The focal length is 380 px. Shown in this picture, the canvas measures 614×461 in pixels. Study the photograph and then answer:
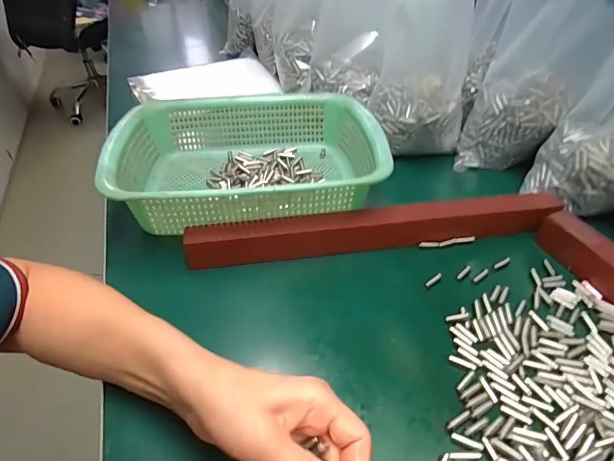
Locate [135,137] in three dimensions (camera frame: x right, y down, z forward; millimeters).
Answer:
(-204, -110, 456)

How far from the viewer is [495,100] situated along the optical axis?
1.614 feet

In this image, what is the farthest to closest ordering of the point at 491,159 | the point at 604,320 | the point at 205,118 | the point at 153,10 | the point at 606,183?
the point at 153,10 > the point at 205,118 > the point at 491,159 > the point at 606,183 > the point at 604,320

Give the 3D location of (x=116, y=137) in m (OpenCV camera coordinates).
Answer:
(-0.211, -0.103, 0.425)

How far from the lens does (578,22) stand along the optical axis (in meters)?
0.39

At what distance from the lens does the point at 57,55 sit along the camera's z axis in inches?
79.77

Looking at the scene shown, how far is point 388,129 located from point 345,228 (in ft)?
0.65

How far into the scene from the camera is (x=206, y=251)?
1.226 ft

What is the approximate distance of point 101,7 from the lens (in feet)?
6.97

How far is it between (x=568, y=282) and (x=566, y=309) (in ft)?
0.12

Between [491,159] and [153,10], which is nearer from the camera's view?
[491,159]

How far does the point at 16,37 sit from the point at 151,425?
234.5 cm

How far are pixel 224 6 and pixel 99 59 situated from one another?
1.27 meters

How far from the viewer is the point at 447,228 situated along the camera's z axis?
0.41 meters

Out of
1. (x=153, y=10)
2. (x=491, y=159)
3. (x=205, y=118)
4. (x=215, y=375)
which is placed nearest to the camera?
(x=215, y=375)

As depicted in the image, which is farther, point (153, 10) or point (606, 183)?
point (153, 10)

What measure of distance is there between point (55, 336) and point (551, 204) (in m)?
0.48

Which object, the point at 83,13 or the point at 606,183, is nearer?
the point at 606,183

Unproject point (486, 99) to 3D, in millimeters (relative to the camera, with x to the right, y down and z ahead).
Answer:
(235, -171, 502)

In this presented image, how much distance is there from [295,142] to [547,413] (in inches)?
16.81

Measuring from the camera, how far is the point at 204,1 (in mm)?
1312

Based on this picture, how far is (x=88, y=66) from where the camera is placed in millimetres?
2181

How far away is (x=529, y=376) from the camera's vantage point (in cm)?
30.3
